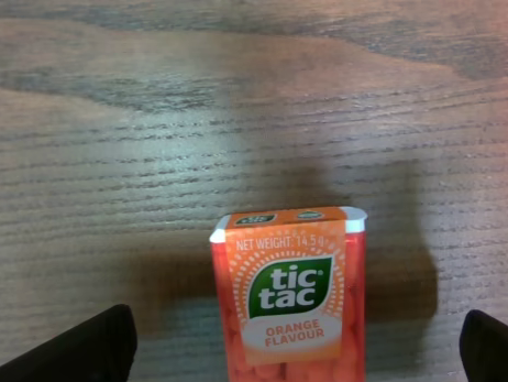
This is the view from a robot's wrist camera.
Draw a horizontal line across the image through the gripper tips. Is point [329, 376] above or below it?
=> below
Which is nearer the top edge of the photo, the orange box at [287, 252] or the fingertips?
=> the orange box at [287, 252]
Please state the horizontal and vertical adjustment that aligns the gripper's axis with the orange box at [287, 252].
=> 1 mm left / 24 mm up
